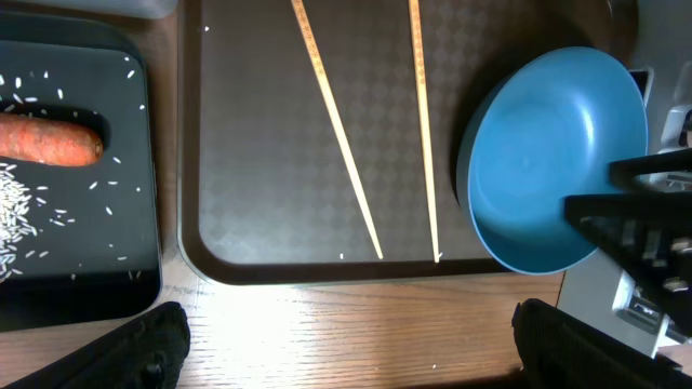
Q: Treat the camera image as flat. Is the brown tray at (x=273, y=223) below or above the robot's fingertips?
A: above
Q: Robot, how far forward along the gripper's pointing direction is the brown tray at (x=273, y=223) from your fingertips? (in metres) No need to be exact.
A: 0.18 m
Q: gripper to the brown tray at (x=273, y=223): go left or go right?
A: left
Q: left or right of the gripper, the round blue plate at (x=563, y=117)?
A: right
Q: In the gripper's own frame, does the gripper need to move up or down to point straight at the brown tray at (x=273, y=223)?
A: down
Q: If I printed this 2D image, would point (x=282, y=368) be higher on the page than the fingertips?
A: no
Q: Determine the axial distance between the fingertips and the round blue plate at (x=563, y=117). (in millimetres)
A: 277 mm
